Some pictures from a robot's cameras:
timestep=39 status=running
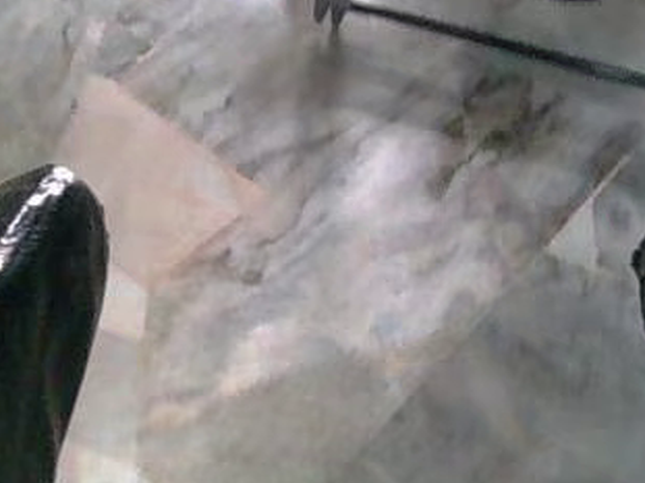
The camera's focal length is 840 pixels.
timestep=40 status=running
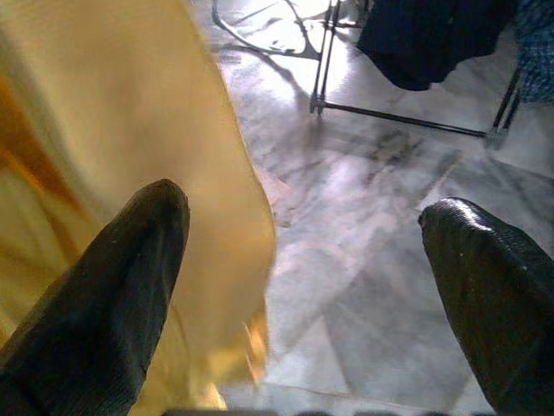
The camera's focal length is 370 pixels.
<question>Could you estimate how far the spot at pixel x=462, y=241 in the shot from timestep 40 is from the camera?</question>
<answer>8cm.</answer>
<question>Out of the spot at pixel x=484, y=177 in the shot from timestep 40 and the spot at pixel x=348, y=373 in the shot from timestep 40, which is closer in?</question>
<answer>The spot at pixel x=348, y=373 in the shot from timestep 40.</answer>
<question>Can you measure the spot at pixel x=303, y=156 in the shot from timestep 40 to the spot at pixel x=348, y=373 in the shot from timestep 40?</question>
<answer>61cm.</answer>
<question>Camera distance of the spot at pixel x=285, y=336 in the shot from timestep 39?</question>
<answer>90cm.</answer>
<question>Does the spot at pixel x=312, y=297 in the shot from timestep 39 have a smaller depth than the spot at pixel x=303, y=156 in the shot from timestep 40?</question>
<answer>Yes.</answer>
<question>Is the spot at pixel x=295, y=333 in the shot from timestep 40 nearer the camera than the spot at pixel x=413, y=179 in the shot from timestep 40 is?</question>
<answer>Yes.</answer>
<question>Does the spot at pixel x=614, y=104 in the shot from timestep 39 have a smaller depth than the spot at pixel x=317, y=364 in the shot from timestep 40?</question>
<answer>No.</answer>
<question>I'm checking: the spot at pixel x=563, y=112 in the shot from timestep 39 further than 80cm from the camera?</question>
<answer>Yes.</answer>
